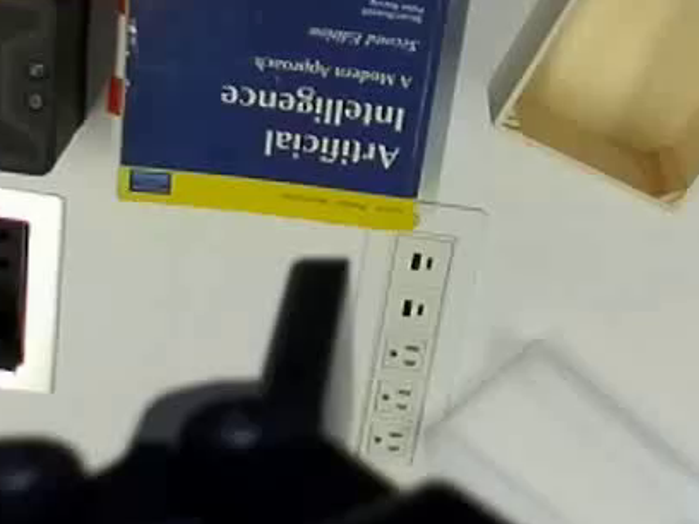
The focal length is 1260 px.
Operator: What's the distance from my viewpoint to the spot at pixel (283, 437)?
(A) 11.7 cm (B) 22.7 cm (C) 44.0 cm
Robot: A
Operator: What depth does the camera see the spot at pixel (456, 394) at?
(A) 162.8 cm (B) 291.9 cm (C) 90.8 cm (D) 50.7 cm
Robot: C
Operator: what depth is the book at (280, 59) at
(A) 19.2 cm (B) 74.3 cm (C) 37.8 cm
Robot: B
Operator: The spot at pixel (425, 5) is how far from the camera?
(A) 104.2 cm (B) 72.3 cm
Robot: B
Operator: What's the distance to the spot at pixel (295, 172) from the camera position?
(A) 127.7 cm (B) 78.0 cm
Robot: B
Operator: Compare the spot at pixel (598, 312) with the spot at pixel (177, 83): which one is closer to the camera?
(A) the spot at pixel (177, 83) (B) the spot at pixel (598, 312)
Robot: A
